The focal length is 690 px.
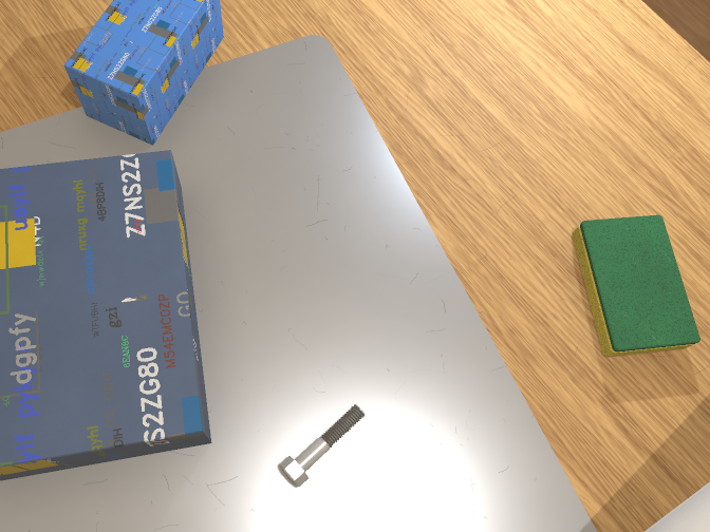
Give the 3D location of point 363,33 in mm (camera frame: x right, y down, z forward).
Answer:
(9, -222, 663)

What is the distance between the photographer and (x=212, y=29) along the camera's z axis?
610mm

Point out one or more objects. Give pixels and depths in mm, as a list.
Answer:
- bolt (319,447): 503 mm
- sponge (634,286): 568 mm
- box (71,318): 471 mm

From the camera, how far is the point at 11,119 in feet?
1.939

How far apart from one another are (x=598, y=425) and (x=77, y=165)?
0.446 m

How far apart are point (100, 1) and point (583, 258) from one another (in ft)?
1.625

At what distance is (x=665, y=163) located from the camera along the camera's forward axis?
25.37 inches

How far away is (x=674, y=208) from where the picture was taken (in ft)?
2.059

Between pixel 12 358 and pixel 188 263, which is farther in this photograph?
pixel 188 263

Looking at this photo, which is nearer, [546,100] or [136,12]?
[136,12]

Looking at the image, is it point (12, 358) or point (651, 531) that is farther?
point (12, 358)

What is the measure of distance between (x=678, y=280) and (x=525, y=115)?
0.200 m

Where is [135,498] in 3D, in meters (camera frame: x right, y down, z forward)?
(-0.156, 0.165, 0.492)

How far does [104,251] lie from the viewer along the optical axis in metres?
0.491

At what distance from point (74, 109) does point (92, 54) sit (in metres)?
0.078

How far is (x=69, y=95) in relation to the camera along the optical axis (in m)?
0.605

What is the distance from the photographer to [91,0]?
25.36 inches

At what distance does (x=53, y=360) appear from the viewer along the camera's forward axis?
46.0 centimetres
